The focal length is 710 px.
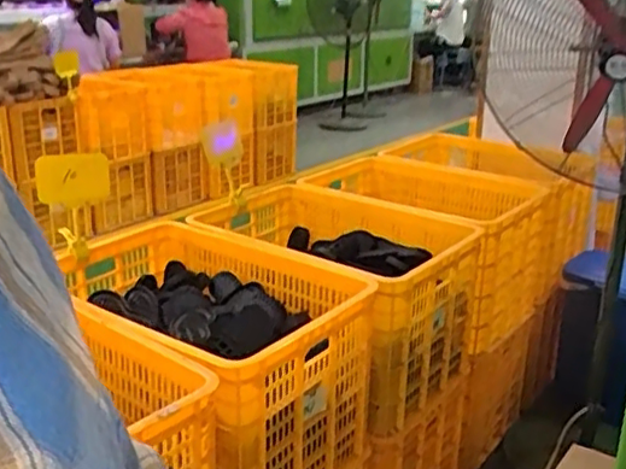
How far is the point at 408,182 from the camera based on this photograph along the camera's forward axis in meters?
2.478

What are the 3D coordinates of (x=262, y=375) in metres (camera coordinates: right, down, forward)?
(-0.083, 0.230, 1.156)

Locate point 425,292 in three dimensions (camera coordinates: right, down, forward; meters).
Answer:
(0.243, 0.126, 1.551)

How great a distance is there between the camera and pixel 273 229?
2263 mm

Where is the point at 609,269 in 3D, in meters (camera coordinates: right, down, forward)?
(0.964, 0.114, 2.341)

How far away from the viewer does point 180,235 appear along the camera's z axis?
179.4 cm

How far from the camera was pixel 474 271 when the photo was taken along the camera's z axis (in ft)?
5.963

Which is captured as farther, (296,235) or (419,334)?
(296,235)

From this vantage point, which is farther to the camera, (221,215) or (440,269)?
(221,215)

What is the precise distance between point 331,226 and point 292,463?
3.062 feet

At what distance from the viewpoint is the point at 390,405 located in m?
1.574

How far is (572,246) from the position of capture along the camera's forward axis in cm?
245.9

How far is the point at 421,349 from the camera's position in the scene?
162.6 centimetres

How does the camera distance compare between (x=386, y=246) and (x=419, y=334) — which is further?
(x=386, y=246)

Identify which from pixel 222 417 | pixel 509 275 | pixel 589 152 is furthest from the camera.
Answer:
pixel 589 152

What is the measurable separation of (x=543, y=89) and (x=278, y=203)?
2.838 ft

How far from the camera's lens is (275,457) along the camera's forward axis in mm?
1246

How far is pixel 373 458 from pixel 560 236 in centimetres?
121.1

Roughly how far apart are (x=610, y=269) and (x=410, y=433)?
1065 mm

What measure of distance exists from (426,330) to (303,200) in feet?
2.421

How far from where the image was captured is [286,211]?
2.254 m

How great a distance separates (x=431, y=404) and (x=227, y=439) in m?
0.723

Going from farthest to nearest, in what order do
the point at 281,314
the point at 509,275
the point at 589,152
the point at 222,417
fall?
the point at 589,152 → the point at 509,275 → the point at 281,314 → the point at 222,417
